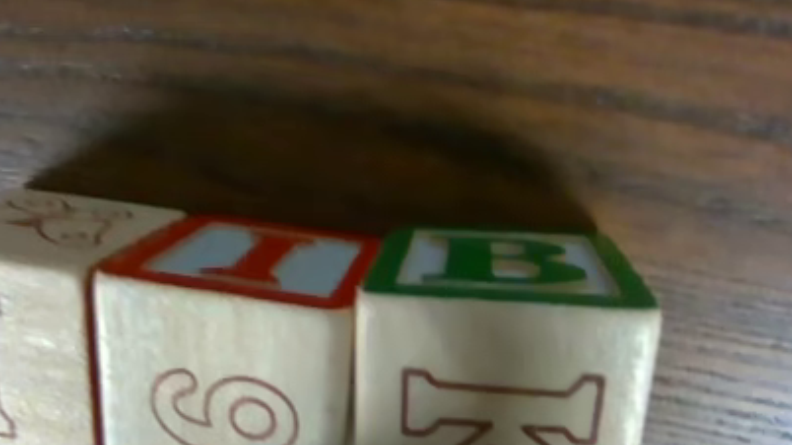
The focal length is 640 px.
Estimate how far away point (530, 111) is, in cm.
8.5
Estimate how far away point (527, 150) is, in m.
0.086
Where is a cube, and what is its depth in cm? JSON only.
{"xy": [509, 316], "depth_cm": 6.3}
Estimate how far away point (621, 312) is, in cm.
6.2
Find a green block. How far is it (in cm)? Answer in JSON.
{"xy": [517, 266], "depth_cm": 7.5}
